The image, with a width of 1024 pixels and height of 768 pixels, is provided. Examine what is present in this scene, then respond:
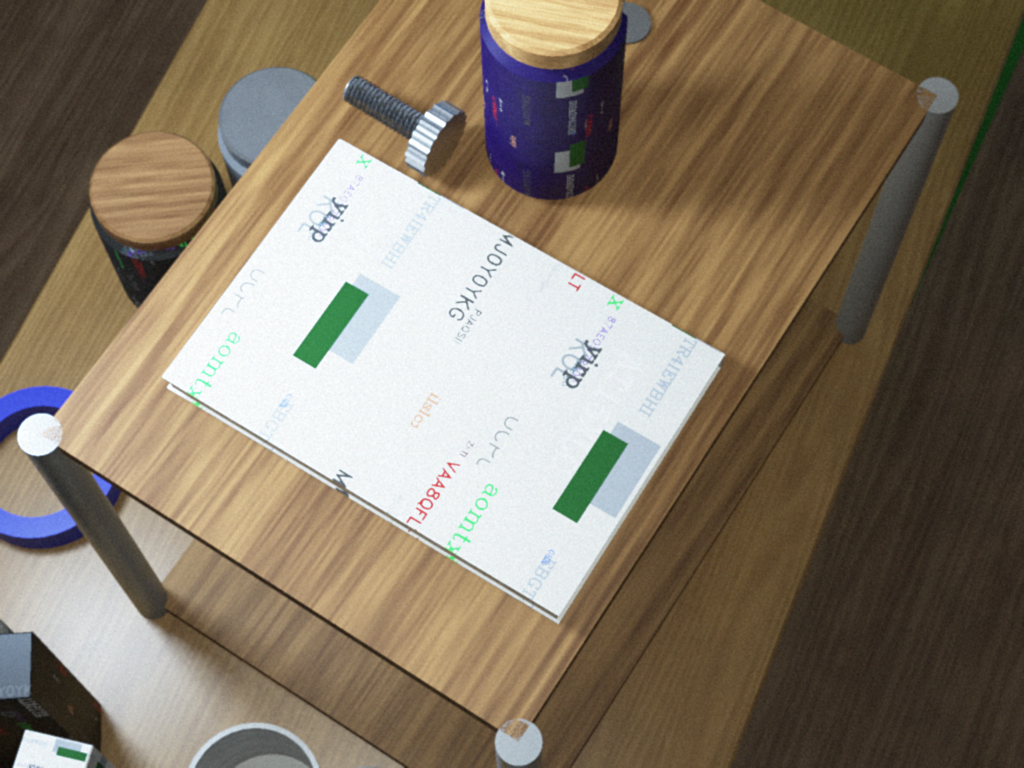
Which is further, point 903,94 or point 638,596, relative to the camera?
point 638,596

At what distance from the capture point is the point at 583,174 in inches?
38.35

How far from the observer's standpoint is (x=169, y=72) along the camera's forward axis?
138.4 cm

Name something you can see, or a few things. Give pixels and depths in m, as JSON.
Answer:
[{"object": "jar", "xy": [151, 205], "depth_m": 1.207}, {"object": "book", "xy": [446, 377], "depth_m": 0.946}]

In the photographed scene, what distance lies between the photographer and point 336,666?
1.210m

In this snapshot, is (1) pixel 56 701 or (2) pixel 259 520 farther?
(1) pixel 56 701

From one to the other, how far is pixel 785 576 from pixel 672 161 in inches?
13.63

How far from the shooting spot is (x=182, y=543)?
1.253 metres

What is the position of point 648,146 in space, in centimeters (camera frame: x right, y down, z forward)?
(7.1, -12.3, 101.0)

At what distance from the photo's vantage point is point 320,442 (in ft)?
3.066

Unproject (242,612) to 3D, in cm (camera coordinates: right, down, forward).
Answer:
(-16.9, 14.3, 122.4)

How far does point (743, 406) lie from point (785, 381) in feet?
0.109

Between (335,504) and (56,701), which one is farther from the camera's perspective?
(56,701)

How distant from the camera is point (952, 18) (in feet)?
4.572

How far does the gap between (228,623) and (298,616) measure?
44mm

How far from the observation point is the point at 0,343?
1.963 m

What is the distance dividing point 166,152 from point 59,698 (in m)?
0.346

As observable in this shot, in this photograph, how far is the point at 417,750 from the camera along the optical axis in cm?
119.0
